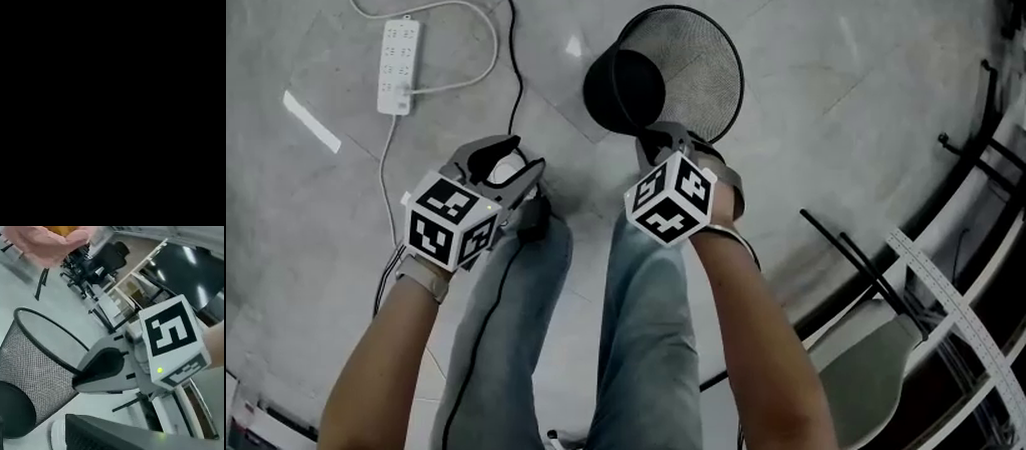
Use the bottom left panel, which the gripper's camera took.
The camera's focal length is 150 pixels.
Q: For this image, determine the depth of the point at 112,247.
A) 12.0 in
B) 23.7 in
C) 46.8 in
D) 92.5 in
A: D) 92.5 in
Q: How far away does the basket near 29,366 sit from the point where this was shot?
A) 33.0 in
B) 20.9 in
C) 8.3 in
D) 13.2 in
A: C) 8.3 in
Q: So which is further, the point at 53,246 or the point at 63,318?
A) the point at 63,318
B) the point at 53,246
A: A) the point at 63,318
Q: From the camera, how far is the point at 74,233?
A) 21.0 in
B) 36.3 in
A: B) 36.3 in
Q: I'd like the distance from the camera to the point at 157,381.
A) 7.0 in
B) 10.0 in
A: A) 7.0 in
